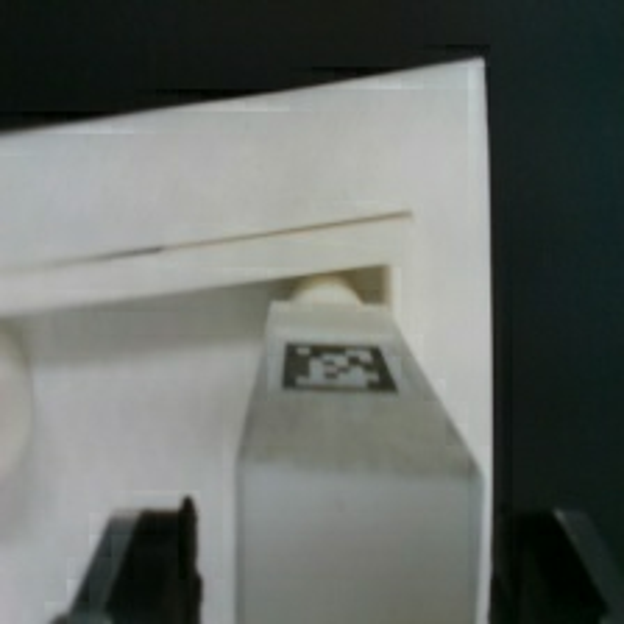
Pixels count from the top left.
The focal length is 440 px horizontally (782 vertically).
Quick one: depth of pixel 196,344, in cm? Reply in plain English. The distance from the camera to pixel 196,344 is 14.7 cm.
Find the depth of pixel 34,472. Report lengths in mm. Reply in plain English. Measured from the camera, pixel 34,472 is 150 mm away.
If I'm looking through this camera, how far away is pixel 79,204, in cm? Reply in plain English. The distance from the camera to pixel 79,204 is 11.6 cm.
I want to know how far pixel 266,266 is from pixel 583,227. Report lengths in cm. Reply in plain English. Taking depth into account, pixel 266,266 and pixel 583,227 are 10.6 cm apart.
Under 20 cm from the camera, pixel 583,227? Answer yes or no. Yes
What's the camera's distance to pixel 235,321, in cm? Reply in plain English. Pixel 235,321 sits 14.7 cm from the camera.
